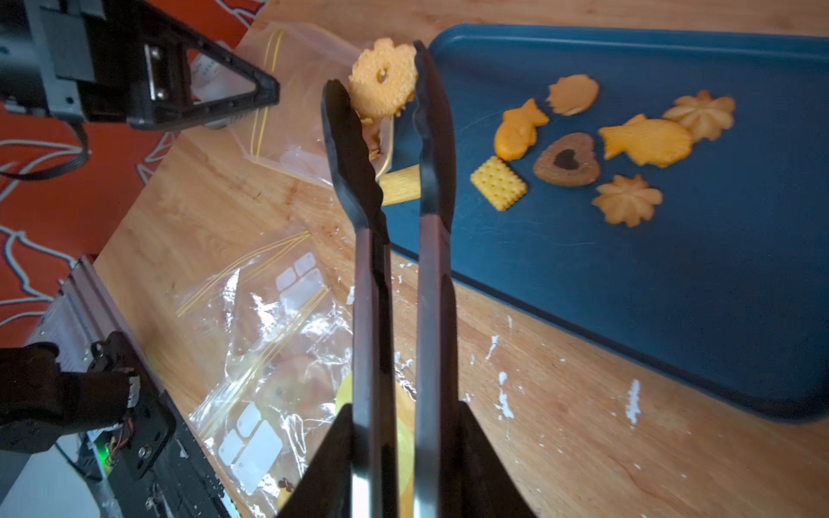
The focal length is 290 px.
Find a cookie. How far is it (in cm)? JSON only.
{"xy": [565, 166], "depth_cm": 26.1}
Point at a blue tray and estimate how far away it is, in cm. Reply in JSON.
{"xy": [697, 292], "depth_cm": 21.4}
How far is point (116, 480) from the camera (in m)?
0.36
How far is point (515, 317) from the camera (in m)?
0.26
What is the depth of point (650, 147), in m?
0.24
